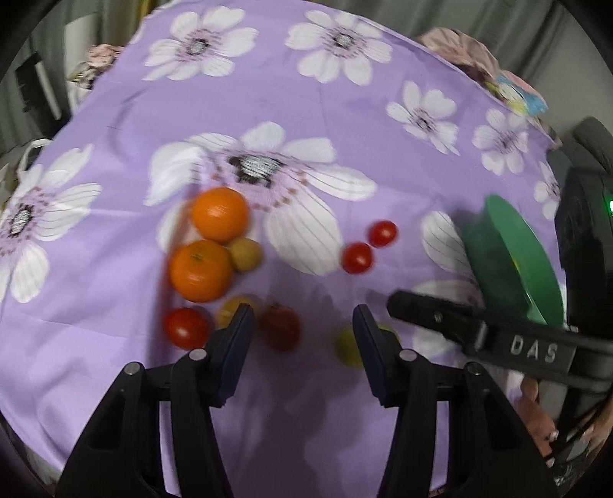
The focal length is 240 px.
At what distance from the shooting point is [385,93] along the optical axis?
1.465ft

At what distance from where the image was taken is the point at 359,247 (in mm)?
191

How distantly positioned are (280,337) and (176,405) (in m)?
0.090

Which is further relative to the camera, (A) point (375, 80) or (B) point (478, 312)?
(A) point (375, 80)

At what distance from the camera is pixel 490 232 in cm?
18.4

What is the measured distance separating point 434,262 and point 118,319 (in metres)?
0.280

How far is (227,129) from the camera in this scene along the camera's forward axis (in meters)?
0.262

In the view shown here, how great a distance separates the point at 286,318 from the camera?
5.57 inches

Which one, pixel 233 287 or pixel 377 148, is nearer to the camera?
pixel 233 287

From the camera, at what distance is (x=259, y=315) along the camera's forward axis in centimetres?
14.6

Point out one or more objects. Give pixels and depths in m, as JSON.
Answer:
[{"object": "red tomato", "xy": [280, 326], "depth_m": 0.138}]

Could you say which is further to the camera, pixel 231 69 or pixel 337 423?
pixel 231 69

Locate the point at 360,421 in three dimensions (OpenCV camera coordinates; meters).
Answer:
(0.038, 0.121, 0.131)

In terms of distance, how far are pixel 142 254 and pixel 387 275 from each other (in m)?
0.203

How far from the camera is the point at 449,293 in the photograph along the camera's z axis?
0.199m

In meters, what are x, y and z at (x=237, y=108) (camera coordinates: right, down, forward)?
(-0.106, -0.216, 0.298)

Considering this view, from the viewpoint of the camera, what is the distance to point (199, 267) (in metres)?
0.132

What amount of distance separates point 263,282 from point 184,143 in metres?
0.153
